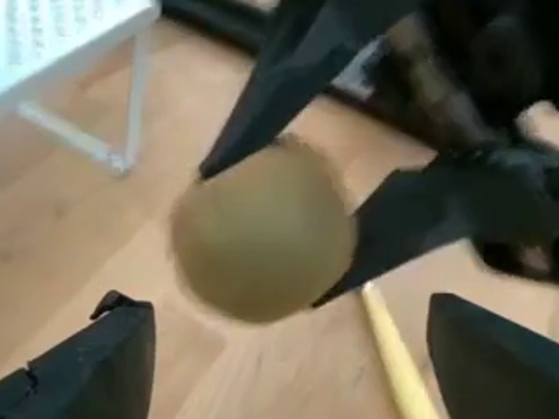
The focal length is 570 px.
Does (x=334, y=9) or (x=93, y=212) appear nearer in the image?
(x=334, y=9)

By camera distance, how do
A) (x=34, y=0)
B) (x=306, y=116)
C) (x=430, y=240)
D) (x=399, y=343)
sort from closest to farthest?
1. (x=430, y=240)
2. (x=34, y=0)
3. (x=399, y=343)
4. (x=306, y=116)

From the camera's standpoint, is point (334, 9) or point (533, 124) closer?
point (334, 9)

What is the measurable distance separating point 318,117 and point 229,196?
40.6 cm

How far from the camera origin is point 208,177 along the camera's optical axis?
0.498ft

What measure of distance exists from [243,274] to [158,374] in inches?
8.27

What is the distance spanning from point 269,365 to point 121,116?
245 millimetres

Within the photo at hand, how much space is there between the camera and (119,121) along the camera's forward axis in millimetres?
458

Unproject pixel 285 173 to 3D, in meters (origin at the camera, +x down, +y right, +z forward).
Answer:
(-0.009, 0.001, 0.140)

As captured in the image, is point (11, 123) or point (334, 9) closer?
point (334, 9)

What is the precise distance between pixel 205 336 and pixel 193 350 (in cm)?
1.3

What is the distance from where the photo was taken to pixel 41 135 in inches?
16.70

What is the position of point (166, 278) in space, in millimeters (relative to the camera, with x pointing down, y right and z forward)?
(45, -74, 367)

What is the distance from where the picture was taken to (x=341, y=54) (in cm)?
15.4

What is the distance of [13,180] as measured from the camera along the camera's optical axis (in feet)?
1.271

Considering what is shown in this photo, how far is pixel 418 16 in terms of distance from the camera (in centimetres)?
17.7

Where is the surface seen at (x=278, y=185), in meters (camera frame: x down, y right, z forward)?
(-0.006, -0.001, 0.137)

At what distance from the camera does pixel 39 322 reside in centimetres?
32.1

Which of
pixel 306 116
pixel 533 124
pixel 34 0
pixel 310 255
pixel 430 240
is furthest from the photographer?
pixel 533 124

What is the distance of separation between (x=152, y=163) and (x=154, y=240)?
0.077 m

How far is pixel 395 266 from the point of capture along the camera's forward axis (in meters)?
0.173

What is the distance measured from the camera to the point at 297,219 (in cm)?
13.5

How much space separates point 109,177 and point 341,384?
8.67 inches
